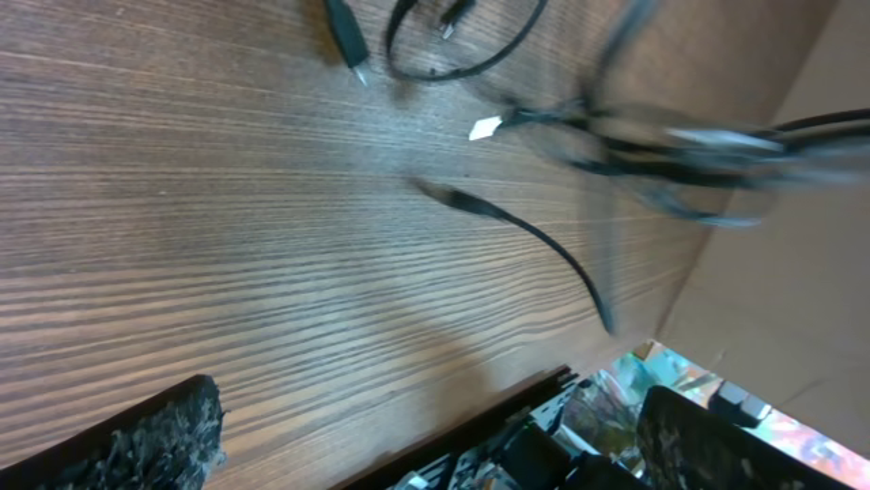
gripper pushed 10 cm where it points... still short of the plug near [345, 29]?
yep
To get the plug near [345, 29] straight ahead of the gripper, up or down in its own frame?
up
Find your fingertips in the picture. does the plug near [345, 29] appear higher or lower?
higher
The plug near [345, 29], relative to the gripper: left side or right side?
left
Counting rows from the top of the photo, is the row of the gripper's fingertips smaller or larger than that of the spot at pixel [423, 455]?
smaller
